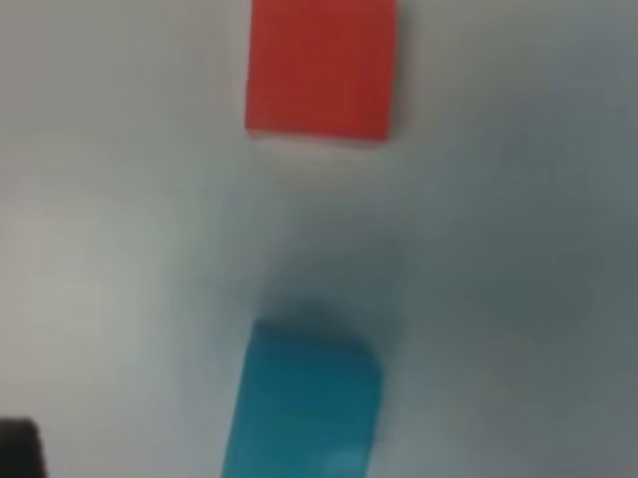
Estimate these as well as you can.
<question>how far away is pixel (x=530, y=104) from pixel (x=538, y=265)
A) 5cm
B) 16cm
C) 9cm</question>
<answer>A) 5cm</answer>
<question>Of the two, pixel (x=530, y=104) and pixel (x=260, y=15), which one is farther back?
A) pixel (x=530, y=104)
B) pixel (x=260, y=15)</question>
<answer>A) pixel (x=530, y=104)</answer>
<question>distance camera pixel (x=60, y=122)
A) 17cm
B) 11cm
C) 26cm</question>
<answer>C) 26cm</answer>
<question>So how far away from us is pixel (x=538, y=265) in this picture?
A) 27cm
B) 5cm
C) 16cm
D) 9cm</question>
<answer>A) 27cm</answer>
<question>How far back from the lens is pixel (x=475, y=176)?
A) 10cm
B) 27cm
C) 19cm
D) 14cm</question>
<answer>B) 27cm</answer>
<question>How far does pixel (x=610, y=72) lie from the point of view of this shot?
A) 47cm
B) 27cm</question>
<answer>B) 27cm</answer>
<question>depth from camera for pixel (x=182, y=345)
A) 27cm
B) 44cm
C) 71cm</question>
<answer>A) 27cm</answer>
